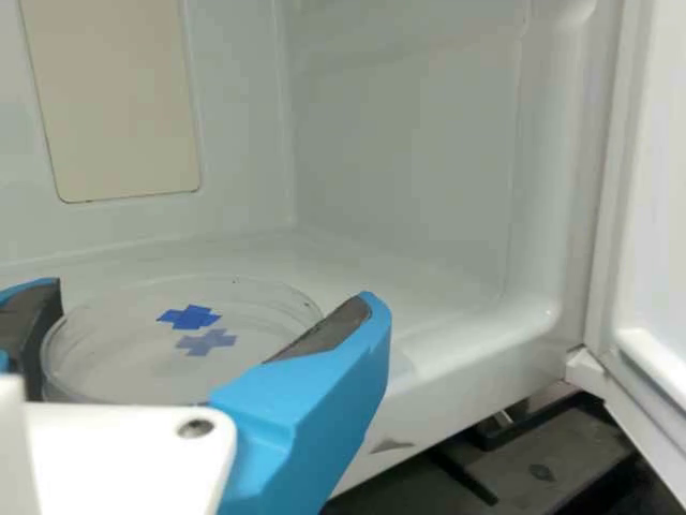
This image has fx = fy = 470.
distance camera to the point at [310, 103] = 0.378 metres.
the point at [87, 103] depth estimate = 0.331 metres.
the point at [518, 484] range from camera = 0.198 metres.
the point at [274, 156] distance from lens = 0.409 metres.
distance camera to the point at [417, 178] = 0.292 metres.
